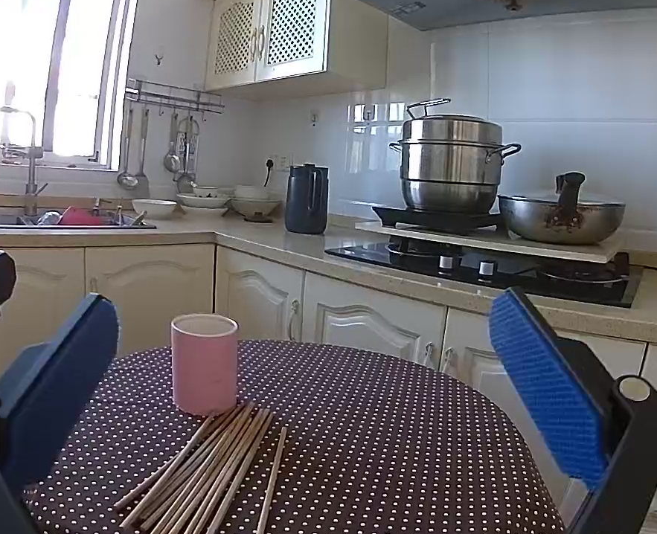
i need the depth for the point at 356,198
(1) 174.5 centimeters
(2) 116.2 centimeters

1

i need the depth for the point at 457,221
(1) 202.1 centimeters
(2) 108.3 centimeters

2

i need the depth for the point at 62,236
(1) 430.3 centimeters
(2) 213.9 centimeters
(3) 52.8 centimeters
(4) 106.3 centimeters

4

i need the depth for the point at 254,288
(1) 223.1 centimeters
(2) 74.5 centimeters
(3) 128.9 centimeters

3

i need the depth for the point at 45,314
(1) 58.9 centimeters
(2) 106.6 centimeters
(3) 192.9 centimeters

2

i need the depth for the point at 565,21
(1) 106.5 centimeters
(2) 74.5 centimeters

1

